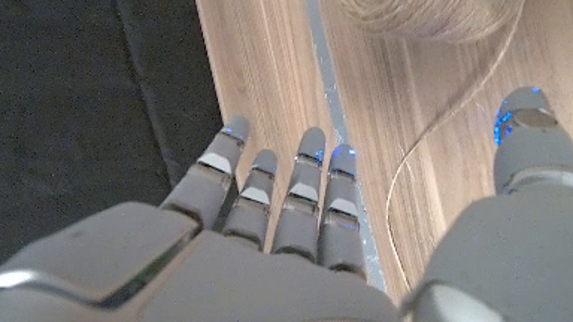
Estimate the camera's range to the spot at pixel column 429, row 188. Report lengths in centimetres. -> 25.4cm
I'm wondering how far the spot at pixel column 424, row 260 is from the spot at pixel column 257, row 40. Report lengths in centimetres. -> 30.4cm
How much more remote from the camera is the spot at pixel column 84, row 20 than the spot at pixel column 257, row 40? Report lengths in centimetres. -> 7.0cm
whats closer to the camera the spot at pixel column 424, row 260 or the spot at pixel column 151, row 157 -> the spot at pixel column 424, row 260
